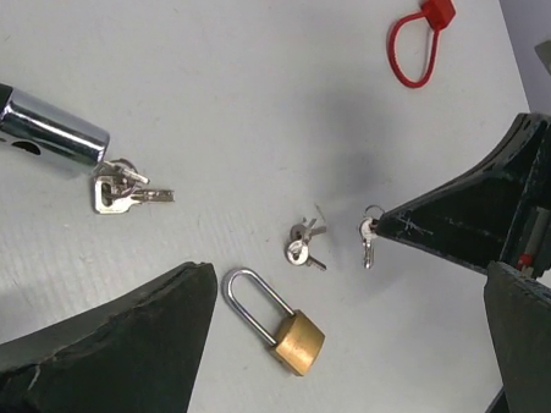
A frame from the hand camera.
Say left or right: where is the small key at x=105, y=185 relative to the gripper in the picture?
left
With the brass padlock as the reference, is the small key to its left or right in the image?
left
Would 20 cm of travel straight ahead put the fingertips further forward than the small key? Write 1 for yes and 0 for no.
1
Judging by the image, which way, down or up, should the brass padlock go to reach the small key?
up
